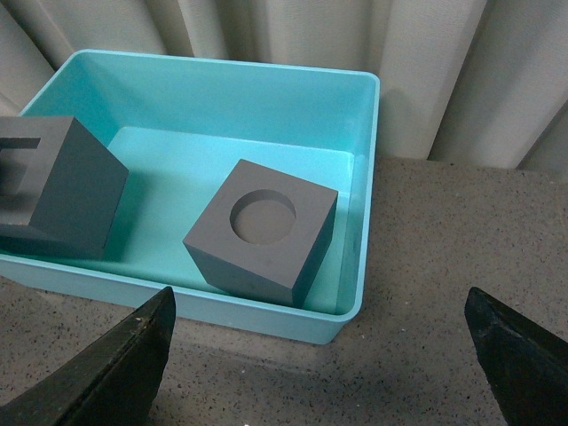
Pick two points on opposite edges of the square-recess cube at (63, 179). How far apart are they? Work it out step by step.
True size ≈ 11.6 cm
Opposite edges: (63, 116), (63, 256)
Size in the image = 256 - 116 = 140 px
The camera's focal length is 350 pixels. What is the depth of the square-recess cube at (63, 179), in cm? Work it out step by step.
Distance = focal length · true size / size in the image = 350 · 11.6 / 140 = 29.0 cm
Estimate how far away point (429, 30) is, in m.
0.286
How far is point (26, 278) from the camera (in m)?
0.286
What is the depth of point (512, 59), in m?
0.320
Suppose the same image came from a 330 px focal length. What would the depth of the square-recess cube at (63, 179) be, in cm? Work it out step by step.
Distance = focal length · true size / size in the image = 330 · 11.6 / 140 = 27.3 cm
